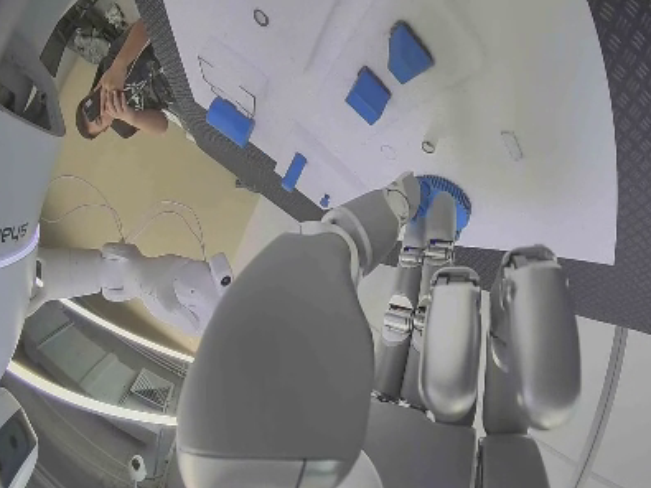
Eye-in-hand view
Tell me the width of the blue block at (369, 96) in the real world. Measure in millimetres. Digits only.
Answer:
21
